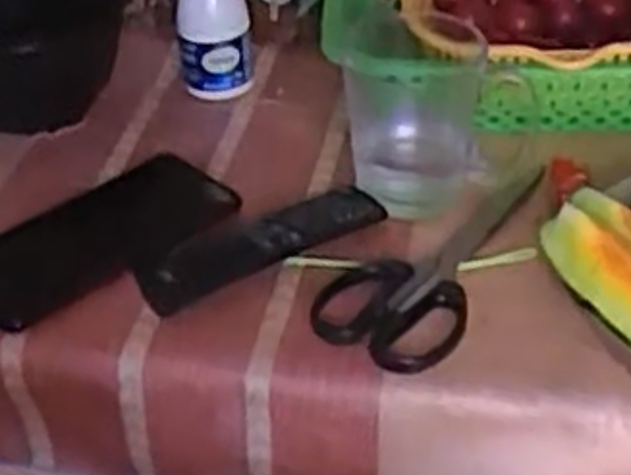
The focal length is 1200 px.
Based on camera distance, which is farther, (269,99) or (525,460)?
(269,99)

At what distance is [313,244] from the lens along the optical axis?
0.669 metres

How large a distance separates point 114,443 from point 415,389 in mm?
177

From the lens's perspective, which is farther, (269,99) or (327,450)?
(269,99)

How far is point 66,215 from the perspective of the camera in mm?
700

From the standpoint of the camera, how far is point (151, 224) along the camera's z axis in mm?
680

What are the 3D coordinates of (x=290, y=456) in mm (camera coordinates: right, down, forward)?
(-13, 114, 629)

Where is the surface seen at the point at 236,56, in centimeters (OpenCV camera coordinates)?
(-5.3, -12.0, 79.4)

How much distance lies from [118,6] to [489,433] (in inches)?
15.71

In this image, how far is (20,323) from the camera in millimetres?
637

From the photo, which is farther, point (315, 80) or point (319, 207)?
point (315, 80)

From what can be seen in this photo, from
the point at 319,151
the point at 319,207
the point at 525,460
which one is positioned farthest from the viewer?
the point at 319,151

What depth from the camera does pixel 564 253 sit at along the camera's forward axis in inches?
23.35

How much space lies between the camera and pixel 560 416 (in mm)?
580

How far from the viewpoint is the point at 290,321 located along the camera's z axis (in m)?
0.626

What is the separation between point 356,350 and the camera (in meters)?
0.608

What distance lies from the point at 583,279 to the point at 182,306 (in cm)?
20.8

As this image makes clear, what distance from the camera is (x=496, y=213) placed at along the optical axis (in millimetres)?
699

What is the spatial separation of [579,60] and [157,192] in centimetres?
25.8

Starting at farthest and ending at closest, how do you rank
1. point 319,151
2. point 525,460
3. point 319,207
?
point 319,151 > point 319,207 > point 525,460

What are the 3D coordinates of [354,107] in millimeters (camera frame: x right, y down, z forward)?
(22, -76, 696)

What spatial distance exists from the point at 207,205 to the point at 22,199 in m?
0.122

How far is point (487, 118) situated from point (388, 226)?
0.118m
